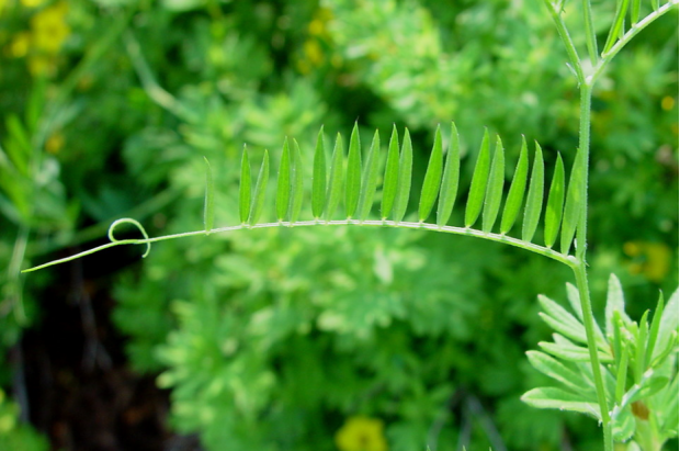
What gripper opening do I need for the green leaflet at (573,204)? 0.3 cm.
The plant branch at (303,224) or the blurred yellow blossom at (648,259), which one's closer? The plant branch.
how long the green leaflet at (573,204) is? 2.2 cm.
